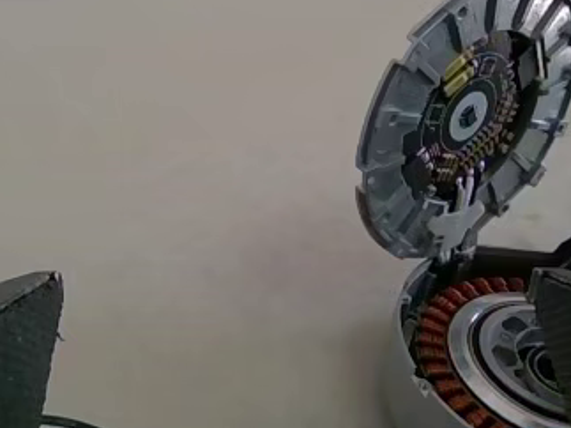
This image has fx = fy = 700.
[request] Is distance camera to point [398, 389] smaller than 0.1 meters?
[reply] no
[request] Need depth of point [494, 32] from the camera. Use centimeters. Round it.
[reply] About 17 centimeters from the camera.
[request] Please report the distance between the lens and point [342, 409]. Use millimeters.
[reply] Point [342, 409] sits about 193 millimeters away.
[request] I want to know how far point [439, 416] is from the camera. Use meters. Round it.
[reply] It's roughly 0.17 meters from the lens.
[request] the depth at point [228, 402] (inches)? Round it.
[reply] About 7 inches from the camera.
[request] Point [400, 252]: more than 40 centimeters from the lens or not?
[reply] no
